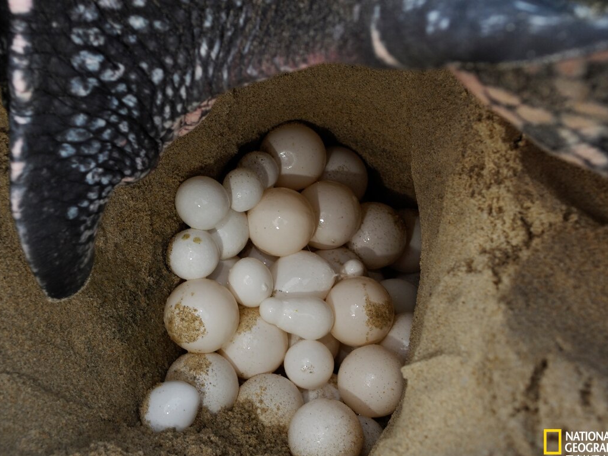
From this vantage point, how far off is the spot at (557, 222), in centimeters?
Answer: The spot at (557, 222) sits about 43.7 centimeters away.
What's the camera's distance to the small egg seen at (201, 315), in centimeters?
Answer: It's roughly 55.5 centimeters from the lens.
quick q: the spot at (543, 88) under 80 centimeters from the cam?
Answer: Yep
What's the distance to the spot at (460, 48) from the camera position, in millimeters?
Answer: It's roughly 382 millimeters from the lens.
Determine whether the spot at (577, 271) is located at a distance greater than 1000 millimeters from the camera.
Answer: Nope
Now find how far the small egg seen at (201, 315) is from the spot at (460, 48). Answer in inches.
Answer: That's roughly 10.5 inches.
